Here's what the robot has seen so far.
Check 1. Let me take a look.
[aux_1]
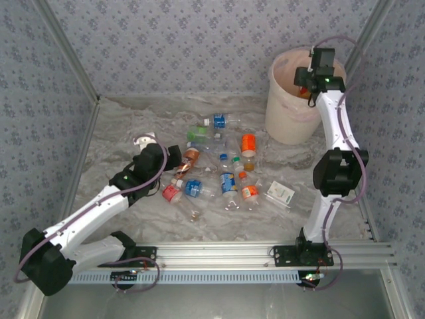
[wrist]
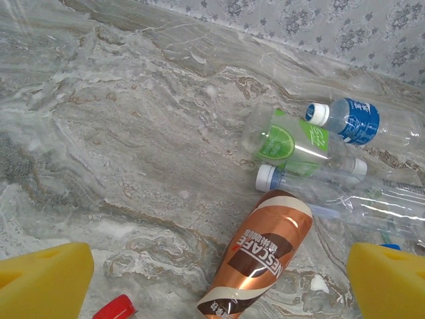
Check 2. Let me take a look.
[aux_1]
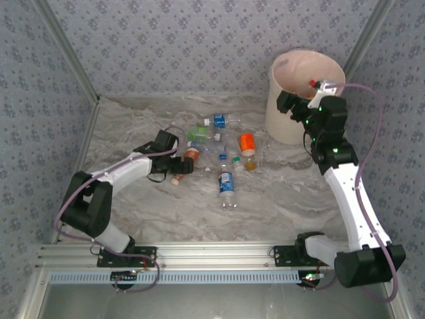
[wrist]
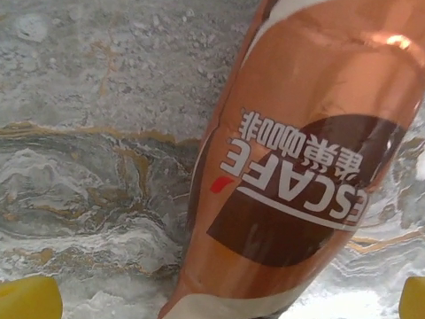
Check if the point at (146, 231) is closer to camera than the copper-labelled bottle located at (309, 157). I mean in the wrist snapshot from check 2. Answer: No.
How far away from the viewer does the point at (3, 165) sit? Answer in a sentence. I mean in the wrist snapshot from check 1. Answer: From where the picture was taken, the point at (3, 165) is about 271 mm away.
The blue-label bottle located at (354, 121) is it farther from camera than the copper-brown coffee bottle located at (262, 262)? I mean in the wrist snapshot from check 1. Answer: Yes.
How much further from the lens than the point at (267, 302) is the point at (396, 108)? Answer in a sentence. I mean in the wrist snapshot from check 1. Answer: The difference in camera distance, the point at (396, 108) minus the point at (267, 302), is 214 mm.
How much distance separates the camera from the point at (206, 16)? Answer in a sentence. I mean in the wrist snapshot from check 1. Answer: The point at (206, 16) lies at roughly 487 mm from the camera.
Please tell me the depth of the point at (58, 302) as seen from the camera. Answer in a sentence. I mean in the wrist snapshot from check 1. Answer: The range from the camera to the point at (58, 302) is 76 mm.
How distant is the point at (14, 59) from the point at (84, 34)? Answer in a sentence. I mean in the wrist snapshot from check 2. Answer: The point at (84, 34) and the point at (14, 59) sit about 26 mm from each other.
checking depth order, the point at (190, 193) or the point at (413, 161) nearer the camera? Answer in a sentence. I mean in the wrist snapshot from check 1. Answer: The nearer to the camera, of the point at (190, 193) and the point at (413, 161), is the point at (190, 193).
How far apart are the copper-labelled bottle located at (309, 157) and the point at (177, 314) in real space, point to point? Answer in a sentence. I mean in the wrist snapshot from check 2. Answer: In the real scene, the copper-labelled bottle located at (309, 157) and the point at (177, 314) are separated by 64 mm, point to point.
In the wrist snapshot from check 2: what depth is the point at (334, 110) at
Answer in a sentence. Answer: In camera coordinates, the point at (334, 110) has a depth of 84 mm.
